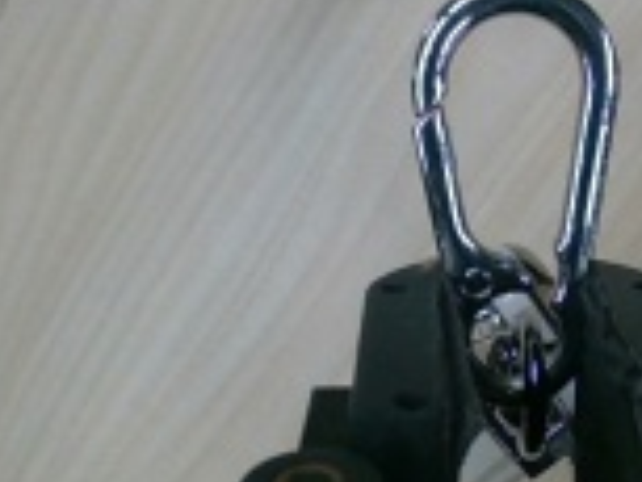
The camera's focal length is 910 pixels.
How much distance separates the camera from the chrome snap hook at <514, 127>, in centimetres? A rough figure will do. about 28 cm
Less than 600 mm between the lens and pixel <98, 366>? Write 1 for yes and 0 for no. 1
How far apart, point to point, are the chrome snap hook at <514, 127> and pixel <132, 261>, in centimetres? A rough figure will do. about 13 cm
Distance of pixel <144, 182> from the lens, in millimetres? about 308 mm
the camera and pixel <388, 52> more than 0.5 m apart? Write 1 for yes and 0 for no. 0
